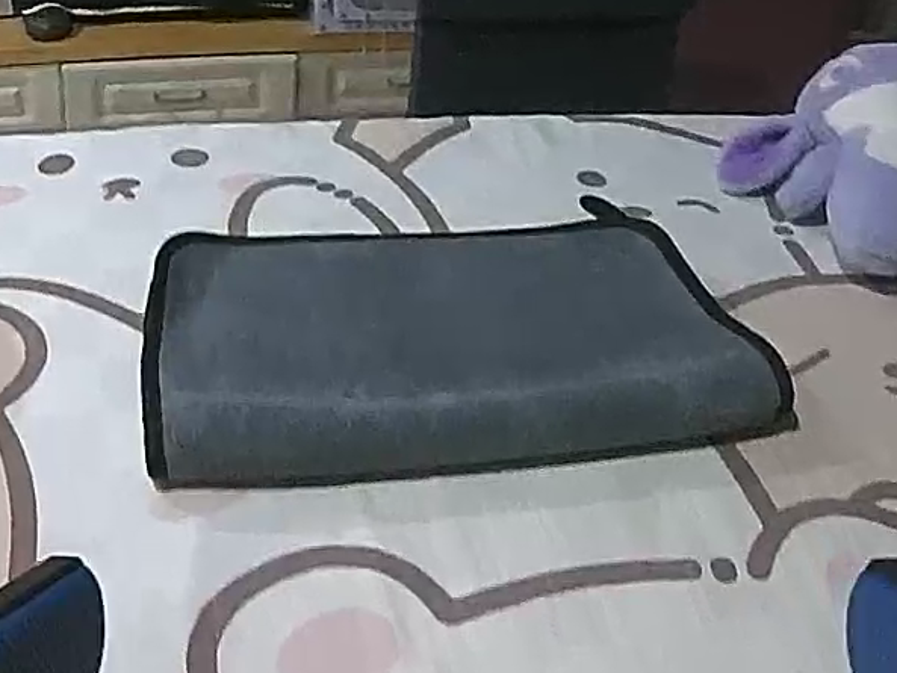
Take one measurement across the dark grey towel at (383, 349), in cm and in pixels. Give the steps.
Real size ~ 30.3 cm
Edges: (141, 369), (740, 320)
Size in pixels = sqrt((740 - 141)**2 + (369 - 320)**2) = 601 px
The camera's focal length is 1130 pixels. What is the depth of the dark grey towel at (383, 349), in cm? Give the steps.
Depth = focal length * real size / size in pixels = 1130 * 30.3 / 601 = 57.0 cm
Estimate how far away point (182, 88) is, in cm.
221.9
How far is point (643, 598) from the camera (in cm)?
44.4
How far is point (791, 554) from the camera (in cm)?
47.1
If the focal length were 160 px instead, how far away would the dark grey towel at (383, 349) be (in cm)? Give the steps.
Depth = focal length * real size / size in pixels = 160 * 30.3 / 601 = 8.1 cm
